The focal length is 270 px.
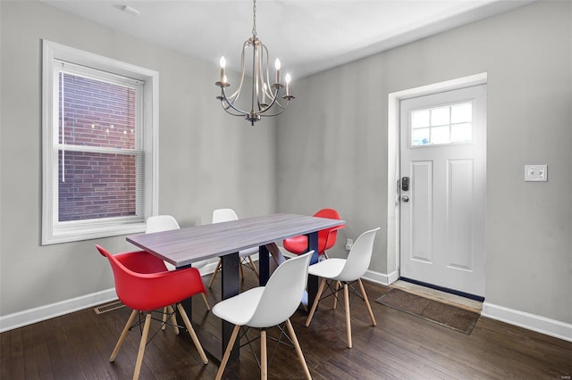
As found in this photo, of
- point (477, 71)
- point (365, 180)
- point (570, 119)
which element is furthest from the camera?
point (365, 180)

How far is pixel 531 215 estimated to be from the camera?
2.17m

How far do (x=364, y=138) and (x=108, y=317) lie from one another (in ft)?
10.2

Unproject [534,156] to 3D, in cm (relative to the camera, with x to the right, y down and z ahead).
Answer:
(197, -26, 215)

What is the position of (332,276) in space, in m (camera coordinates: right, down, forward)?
(0.33, 0.62, 1.94)

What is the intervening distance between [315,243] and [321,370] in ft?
3.27

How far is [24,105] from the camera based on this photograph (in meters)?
2.21

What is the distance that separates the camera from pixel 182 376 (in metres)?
1.63

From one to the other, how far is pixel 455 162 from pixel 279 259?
2004 mm

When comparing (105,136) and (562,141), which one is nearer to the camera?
(562,141)

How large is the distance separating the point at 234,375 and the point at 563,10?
345 cm

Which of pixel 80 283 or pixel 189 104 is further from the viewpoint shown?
pixel 189 104

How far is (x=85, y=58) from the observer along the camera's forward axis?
250 centimetres

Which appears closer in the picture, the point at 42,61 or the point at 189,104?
the point at 42,61

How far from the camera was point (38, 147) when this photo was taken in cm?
228

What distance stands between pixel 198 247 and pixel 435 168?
2482mm

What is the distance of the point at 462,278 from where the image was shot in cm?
271

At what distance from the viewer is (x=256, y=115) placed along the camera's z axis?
6.77ft

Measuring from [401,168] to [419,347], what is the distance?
1865mm

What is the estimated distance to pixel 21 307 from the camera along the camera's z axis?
2.21 metres

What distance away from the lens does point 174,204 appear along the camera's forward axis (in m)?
3.13

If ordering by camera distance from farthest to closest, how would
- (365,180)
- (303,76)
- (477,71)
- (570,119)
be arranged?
(303,76) > (365,180) > (477,71) > (570,119)

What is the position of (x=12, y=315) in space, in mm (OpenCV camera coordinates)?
(-2175, 1000, 2162)
